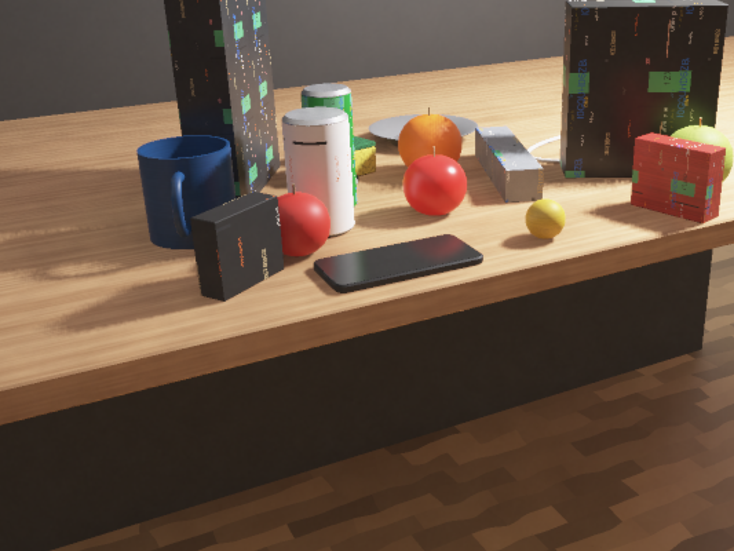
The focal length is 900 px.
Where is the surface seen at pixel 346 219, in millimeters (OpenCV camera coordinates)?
(-21, -57, 918)

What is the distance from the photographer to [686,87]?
1.014 meters

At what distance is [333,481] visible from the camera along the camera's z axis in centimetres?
191.2

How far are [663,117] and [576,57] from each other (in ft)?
0.417

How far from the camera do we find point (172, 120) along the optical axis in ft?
4.697

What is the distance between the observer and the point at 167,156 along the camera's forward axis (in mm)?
950

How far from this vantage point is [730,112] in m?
1.348

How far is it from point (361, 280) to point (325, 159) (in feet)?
0.497

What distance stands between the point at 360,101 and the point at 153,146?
0.636 metres

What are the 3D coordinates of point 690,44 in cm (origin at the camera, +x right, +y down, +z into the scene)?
(36.7, -26.3, 99.5)

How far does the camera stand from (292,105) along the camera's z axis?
1.503 metres

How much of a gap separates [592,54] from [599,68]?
0.018 metres

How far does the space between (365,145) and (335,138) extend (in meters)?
0.227

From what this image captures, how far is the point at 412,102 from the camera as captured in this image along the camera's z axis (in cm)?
149.0

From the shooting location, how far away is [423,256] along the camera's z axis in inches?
32.95

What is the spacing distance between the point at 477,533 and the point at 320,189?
1052 mm

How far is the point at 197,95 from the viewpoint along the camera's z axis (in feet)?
3.116

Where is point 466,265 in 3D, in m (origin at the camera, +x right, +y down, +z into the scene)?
(0.092, -0.010, 0.827)
